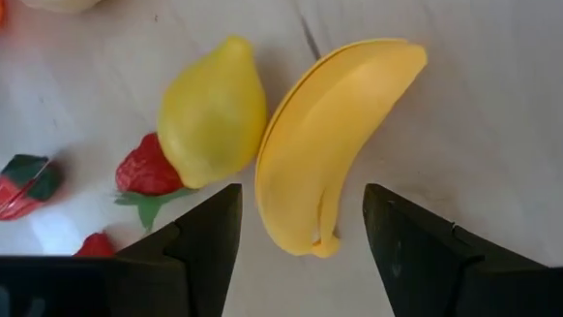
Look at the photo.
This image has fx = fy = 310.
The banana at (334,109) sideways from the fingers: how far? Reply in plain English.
From here, 0.9 centimetres to the right.
